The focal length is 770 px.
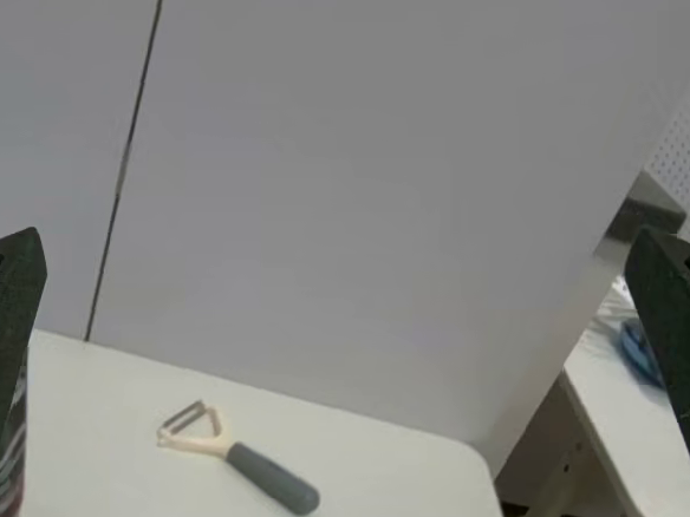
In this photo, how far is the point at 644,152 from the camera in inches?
24.36

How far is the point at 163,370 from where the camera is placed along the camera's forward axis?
2.318 feet

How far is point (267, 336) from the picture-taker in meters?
0.70

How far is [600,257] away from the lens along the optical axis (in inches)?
27.70

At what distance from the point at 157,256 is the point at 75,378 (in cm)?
13.0

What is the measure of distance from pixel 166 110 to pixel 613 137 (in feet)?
1.13

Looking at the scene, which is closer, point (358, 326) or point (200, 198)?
point (200, 198)

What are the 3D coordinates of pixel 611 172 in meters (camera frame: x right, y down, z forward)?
(0.206, -0.066, 0.625)

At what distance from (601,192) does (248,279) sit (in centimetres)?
29.8

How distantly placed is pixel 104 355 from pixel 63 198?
15.5 cm

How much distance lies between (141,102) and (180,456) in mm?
287

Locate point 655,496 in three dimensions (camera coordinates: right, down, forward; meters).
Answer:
(0.310, 0.241, 0.797)

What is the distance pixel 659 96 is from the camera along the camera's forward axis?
59.6cm

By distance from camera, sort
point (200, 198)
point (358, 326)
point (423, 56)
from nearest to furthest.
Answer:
point (423, 56) → point (200, 198) → point (358, 326)

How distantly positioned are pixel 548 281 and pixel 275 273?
0.765ft

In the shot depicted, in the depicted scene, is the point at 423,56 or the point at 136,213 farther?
the point at 136,213

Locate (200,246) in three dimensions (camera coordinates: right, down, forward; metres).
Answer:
(-0.126, -0.010, 0.655)

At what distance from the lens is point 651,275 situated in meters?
0.12

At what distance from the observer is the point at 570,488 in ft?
3.52

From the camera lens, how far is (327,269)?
66.8cm

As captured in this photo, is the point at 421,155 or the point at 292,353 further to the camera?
the point at 292,353

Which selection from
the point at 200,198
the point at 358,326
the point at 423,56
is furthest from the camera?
the point at 358,326

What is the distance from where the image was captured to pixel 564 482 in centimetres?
108.0
